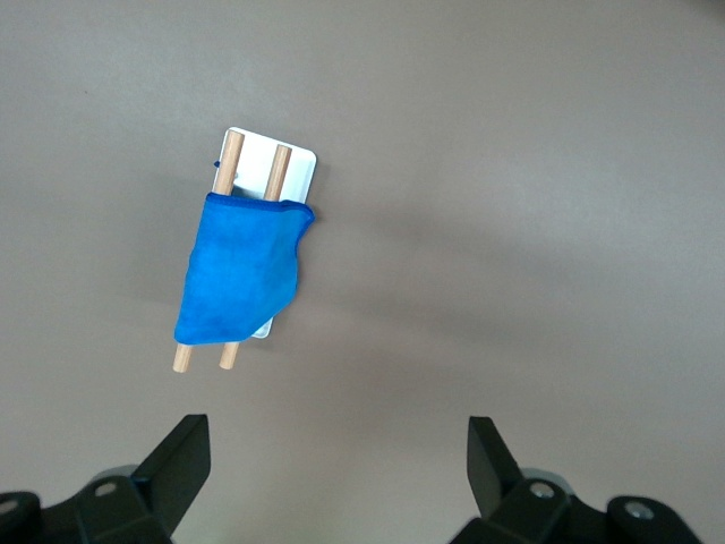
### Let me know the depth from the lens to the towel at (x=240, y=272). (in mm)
Roughly 426 millimetres

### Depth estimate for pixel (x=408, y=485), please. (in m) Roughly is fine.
Roughly 0.65 metres

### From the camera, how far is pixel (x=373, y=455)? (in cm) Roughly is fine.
Roughly 63 centimetres

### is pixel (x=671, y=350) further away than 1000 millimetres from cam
No

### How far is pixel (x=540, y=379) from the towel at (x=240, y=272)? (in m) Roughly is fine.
Roughly 0.45 metres

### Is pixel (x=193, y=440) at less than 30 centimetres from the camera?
Yes

